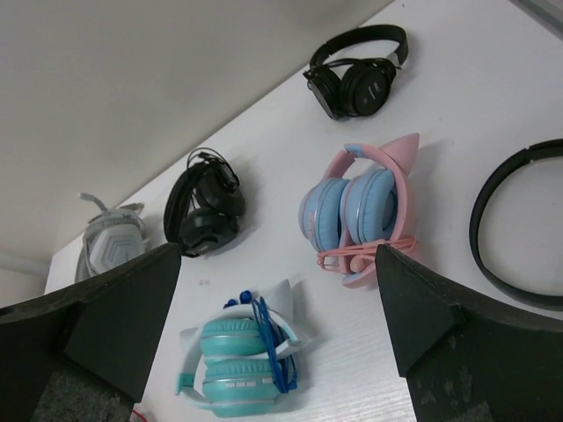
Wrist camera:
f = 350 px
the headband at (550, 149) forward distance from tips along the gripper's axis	17.2 centimetres
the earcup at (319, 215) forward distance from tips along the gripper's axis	15.3 centimetres
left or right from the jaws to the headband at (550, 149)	Right
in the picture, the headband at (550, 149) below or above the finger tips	Above
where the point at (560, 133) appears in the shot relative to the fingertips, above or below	Above
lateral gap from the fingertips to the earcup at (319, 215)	Right 3.8 centimetres
